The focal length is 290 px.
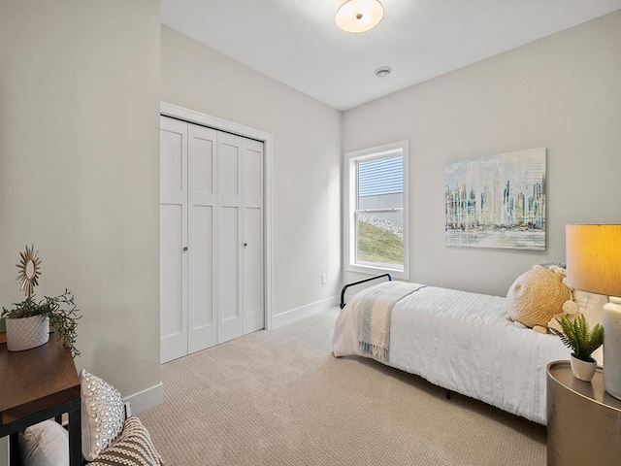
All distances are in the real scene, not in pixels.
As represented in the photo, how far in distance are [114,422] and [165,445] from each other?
53 cm

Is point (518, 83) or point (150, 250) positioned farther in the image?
point (518, 83)

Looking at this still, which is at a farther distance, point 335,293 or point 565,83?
point 335,293

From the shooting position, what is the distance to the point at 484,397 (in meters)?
1.79

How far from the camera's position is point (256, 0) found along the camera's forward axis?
2139mm

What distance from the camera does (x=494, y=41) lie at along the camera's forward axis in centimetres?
262

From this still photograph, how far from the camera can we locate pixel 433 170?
10.8 ft

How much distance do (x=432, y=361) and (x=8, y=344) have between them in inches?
90.7

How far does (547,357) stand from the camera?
5.24 feet

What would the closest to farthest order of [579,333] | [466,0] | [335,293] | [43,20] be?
[579,333] < [43,20] < [466,0] < [335,293]

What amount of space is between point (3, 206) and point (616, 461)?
9.13ft

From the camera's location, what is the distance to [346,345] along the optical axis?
2.54 m

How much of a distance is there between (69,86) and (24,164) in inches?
19.5

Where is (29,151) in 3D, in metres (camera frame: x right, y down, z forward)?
(-1.45, -0.42, 1.48)

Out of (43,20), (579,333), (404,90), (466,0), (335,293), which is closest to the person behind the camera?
(579,333)

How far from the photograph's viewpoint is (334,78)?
3268mm

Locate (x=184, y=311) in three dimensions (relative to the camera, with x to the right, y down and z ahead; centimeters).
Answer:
(-115, 72, 263)

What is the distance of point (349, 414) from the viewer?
1847mm

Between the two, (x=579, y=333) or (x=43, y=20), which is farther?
(x=43, y=20)

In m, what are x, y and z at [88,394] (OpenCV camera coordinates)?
(-0.91, 0.67, 1.18)

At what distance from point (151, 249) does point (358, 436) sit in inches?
68.0

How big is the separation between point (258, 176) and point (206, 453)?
248 cm

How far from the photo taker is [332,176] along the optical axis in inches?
160
